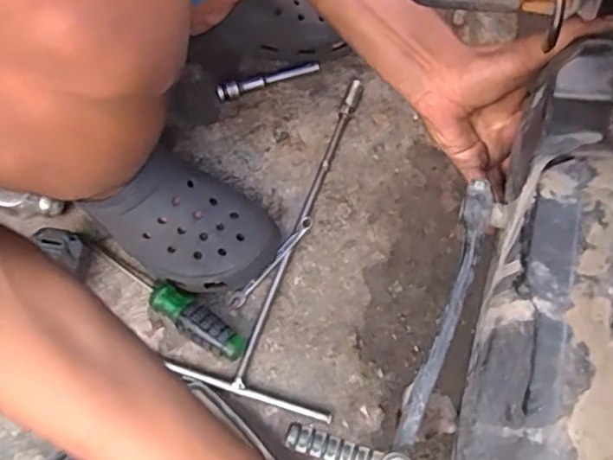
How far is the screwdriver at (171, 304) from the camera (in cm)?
60.4
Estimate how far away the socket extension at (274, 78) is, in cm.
70.6
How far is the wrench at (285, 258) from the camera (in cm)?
63.7
